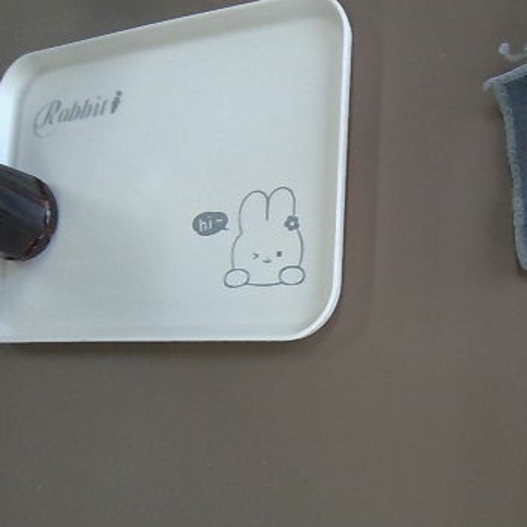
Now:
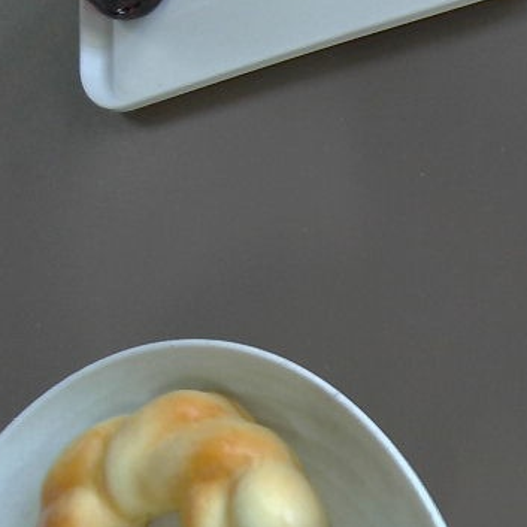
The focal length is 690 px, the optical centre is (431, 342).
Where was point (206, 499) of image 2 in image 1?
out of view
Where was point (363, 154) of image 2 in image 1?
[170, 436]
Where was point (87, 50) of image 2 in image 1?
out of view
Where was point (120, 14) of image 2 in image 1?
[9, 259]
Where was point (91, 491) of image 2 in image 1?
out of view
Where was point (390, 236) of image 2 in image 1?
[179, 512]
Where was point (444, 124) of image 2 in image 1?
[229, 431]
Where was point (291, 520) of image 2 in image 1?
out of view
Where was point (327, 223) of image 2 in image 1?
[138, 485]
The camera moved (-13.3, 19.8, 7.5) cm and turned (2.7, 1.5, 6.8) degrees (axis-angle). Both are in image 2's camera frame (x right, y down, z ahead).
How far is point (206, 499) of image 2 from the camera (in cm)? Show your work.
Same point in image 1: out of view, so can't triangulate
Depth ≈ 18.4 cm
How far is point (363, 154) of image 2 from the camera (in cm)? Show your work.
Same point in image 1: (170, 436)
Lens distortion: small
With the camera's turn undone = (170, 436) rotated by (-2.7, -1.5, -6.8) degrees = (162, 502)
Disparity in y = 502 - 154 = 348 px
Pixels from centre = 502 - 342 = 160 px
Depth = (focal length * move down - pixels from centre * move ahead) / disparity = (690 * 19.8 - 160 * 7.5) / 348 = (13662 - 1200) / 348 = 12462 / 348 = 35.8 cm
